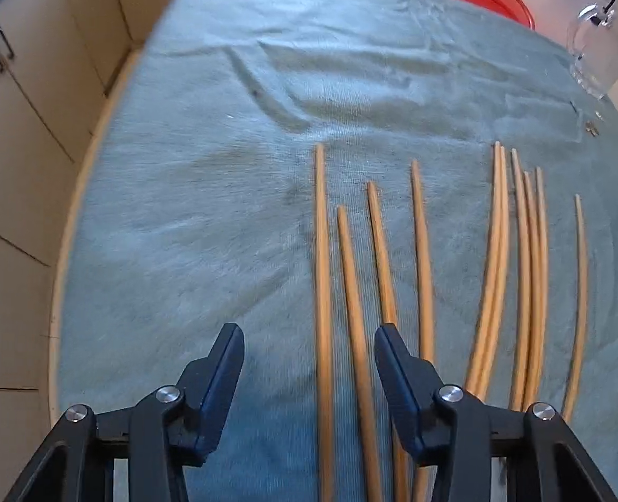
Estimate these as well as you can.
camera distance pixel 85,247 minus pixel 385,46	-3.8 in
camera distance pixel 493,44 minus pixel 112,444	9.5 in
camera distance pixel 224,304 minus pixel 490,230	-1.3 in
